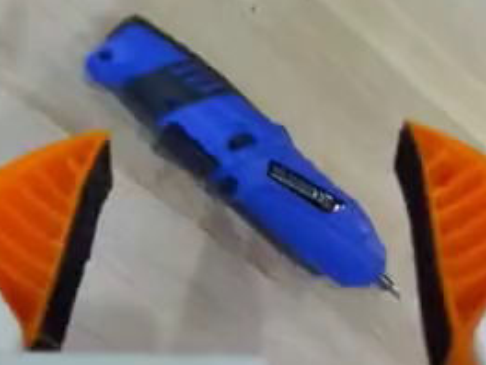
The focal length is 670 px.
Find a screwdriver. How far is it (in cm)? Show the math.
Location: (236, 152)
Edge pixels: (221, 198), (282, 125)
Size in the image = sqrt((282 - 221)^2 + (198 - 125)^2) = 95 px
Physical size: about 5.3 cm
Distance = focal length * physical size / size in the image = 670 * 5.3 / 95 = 37.4 cm
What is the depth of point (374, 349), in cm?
41.1
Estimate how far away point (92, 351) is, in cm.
33.4
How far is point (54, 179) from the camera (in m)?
0.160
